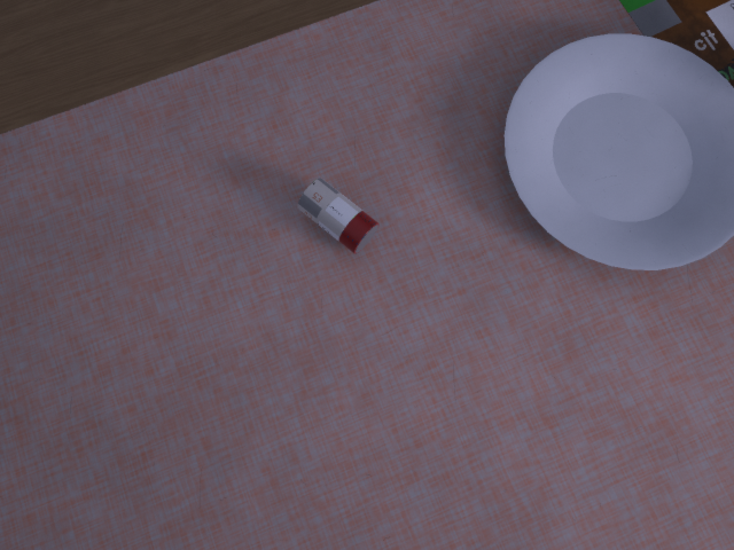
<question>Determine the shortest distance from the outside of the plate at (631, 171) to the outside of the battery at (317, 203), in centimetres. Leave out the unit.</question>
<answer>9.3</answer>
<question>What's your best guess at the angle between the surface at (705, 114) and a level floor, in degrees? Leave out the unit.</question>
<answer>23</answer>
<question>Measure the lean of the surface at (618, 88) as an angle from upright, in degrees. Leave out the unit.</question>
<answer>68</answer>
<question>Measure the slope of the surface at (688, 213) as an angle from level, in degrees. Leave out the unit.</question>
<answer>25</answer>
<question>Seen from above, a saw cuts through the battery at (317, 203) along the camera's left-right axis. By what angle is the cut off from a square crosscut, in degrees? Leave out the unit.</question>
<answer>49</answer>
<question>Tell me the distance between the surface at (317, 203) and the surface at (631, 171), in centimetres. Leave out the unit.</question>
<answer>22.0</answer>
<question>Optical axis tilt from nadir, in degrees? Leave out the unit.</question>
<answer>13</answer>
